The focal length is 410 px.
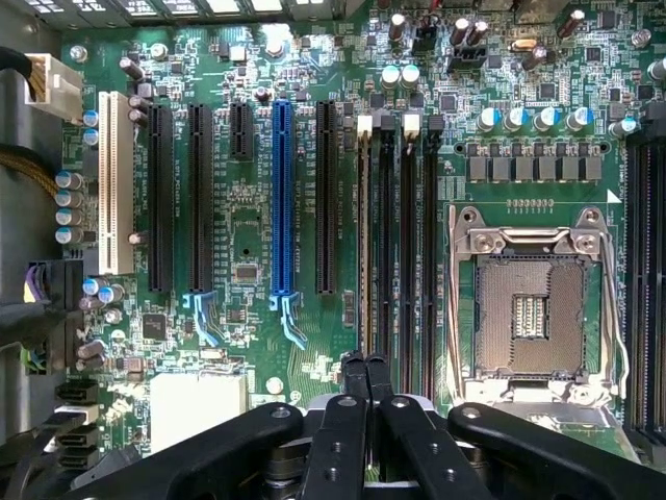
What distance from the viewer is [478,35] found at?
184 millimetres

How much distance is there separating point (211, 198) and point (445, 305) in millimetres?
124

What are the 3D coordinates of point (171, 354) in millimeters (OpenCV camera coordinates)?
(-81, 50, 205)

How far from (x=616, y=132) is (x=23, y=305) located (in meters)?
0.258

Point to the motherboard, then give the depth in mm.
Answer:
(251, 240), 202 mm

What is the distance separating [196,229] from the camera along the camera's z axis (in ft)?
0.639

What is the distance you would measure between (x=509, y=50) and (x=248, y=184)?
0.460ft

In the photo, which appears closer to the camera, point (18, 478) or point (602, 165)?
point (18, 478)

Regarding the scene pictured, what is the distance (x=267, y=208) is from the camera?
201 mm

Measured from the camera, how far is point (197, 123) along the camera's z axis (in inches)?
7.62

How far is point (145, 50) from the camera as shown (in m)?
0.204

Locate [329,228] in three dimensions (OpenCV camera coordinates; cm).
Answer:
(-0.1, -1.2, 19.2)

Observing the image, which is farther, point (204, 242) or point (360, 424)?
point (204, 242)

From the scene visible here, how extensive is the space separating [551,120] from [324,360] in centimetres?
15.3

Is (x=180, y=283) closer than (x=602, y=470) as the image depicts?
No

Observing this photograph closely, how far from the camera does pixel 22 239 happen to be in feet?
0.625

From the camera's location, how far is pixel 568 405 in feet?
0.611

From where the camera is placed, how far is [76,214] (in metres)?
0.202
